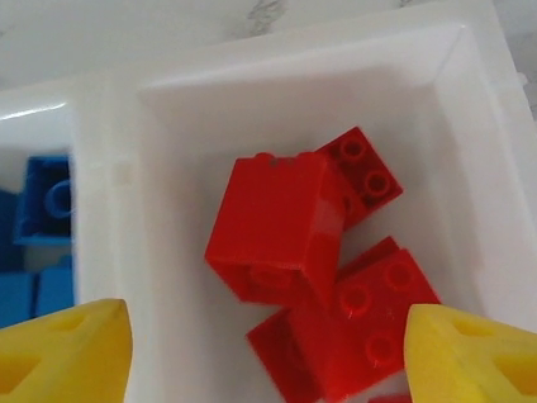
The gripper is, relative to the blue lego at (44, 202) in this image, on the right.
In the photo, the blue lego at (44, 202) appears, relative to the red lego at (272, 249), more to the left.
